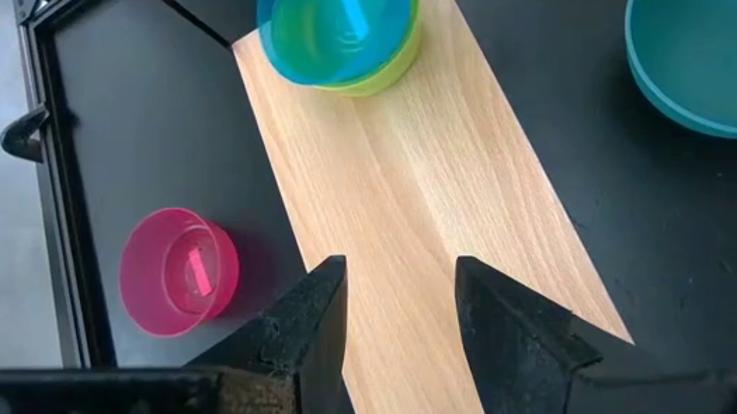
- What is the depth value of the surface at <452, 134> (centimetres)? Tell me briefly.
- The depth of the surface at <452, 134> is 34.9 cm.
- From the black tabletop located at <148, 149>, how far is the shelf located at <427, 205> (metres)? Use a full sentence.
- The distance of the black tabletop located at <148, 149> from the shelf located at <427, 205> is about 0.337 m.
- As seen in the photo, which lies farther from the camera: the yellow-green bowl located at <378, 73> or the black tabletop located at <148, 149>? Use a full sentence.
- Checking the yellow-green bowl located at <378, 73> against the black tabletop located at <148, 149>, the farther from the camera turns out to be the black tabletop.
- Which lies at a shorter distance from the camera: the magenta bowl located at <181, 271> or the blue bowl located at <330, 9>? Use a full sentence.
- Out of the magenta bowl located at <181, 271> and the blue bowl located at <330, 9>, closest to the camera is the blue bowl.
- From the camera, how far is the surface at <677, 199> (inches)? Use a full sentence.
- From the lens, the surface at <677, 199> is about 13.1 in away.
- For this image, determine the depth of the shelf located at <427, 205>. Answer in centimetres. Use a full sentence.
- The shelf located at <427, 205> is at a depth of 35.0 cm.
